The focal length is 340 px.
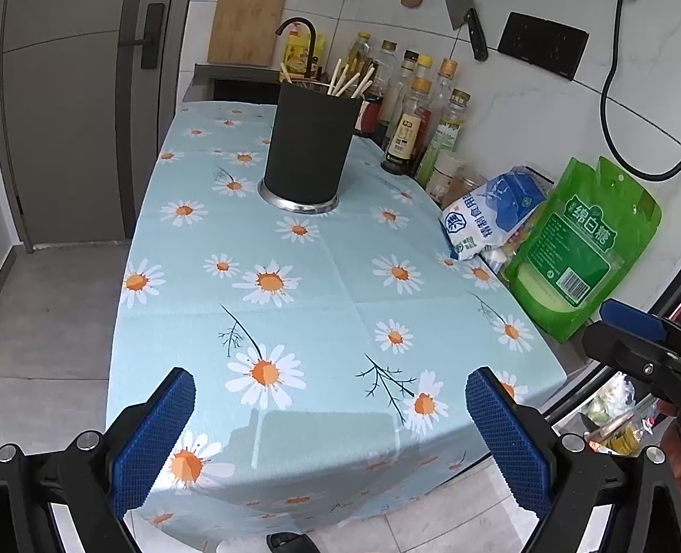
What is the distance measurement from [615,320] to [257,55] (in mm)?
1376

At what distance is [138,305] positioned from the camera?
266 mm

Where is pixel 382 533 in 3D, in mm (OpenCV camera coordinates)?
(140, 830, 860)

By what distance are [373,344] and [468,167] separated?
0.40 metres

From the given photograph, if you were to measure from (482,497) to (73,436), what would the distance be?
1504 mm

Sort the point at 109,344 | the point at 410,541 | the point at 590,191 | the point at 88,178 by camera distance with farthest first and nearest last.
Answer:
the point at 88,178 → the point at 109,344 → the point at 410,541 → the point at 590,191

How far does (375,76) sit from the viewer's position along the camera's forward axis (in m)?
0.71

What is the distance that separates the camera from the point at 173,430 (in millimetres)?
88

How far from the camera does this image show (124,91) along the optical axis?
39.95 inches

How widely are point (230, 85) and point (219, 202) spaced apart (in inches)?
36.92

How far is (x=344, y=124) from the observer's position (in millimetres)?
390

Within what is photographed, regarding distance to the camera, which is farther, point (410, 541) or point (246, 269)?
point (410, 541)

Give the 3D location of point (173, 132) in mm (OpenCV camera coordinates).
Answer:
(-329, -287, 571)

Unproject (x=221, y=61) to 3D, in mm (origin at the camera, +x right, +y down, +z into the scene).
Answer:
(-453, -832, 1063)

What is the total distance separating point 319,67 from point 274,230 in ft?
3.22

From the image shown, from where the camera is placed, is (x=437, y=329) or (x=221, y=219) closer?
(x=437, y=329)

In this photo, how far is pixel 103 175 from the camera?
3.997 ft

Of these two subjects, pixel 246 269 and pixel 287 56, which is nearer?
pixel 246 269

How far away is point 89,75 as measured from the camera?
0.90m

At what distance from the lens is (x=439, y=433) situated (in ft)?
0.82

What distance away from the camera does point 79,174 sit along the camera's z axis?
115.8 cm

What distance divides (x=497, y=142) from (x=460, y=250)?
224 millimetres

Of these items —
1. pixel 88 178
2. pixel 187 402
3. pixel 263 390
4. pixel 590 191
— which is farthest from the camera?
pixel 88 178
